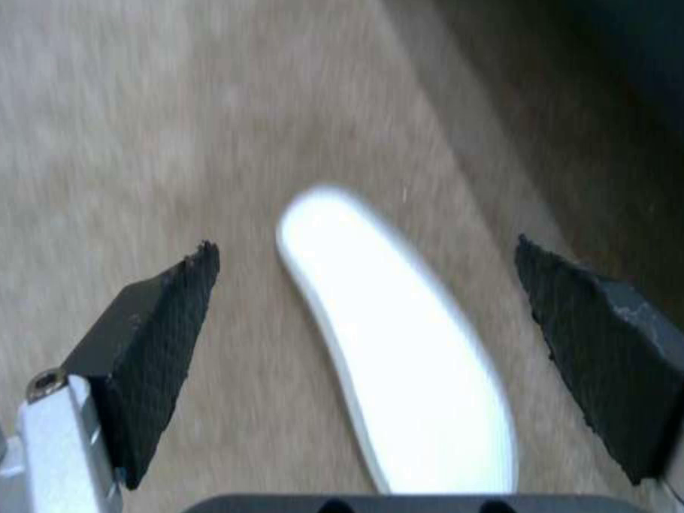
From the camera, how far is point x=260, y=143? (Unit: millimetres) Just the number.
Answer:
376
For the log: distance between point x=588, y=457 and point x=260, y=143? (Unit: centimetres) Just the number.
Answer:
38.3
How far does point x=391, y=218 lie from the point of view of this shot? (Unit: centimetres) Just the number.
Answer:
38.6
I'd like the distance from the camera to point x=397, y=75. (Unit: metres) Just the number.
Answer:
0.511
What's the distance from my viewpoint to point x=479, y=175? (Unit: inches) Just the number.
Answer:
18.3
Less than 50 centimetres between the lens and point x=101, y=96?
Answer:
yes
